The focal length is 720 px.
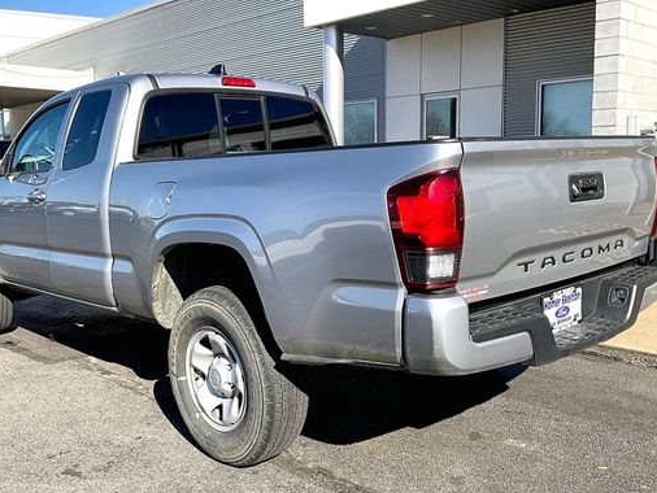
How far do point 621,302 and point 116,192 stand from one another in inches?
114

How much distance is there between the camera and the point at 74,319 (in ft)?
23.4

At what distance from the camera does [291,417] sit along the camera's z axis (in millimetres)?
3472

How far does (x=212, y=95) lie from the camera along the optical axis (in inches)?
190

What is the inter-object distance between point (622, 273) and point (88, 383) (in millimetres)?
3561

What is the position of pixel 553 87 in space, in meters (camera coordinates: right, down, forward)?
(4.37, -3.08, 13.96)

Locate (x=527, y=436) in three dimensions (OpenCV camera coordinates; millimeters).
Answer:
(1108, 1057, 4002)

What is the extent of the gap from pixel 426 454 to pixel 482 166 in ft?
5.36

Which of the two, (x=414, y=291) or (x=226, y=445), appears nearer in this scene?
(x=414, y=291)

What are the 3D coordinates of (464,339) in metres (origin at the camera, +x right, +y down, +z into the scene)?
(0.54, 0.37, 2.87)

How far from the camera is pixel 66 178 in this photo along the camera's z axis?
4.73 metres

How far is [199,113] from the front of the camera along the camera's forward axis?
4.75 metres

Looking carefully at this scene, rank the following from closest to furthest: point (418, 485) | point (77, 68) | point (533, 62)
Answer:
point (418, 485) → point (533, 62) → point (77, 68)

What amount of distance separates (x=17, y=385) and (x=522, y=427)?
3389 millimetres

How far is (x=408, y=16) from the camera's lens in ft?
45.6

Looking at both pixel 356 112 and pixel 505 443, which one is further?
pixel 356 112

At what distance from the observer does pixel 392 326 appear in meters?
2.90

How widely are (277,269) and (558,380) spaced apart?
267 centimetres

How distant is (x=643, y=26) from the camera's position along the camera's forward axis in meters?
10.2

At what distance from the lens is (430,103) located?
1619cm

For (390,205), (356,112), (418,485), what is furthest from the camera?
(356,112)

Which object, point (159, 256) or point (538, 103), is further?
point (538, 103)

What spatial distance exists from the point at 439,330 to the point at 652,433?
2.00 metres
